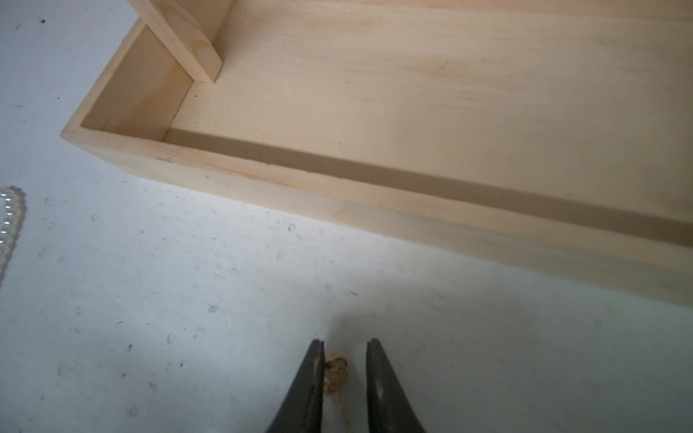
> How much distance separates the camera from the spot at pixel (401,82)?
About 13.6 centimeters from the camera.
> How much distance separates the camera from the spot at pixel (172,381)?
About 10.6 centimeters from the camera.
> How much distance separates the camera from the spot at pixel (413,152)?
About 12.3 centimeters from the camera.
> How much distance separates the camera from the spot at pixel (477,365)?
About 9.5 centimeters from the camera.
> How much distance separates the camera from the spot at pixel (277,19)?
About 16.3 centimeters from the camera.
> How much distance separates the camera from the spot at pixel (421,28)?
About 14.7 centimeters from the camera.
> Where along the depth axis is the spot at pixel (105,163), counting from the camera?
The spot at pixel (105,163) sits about 14.8 centimeters away.
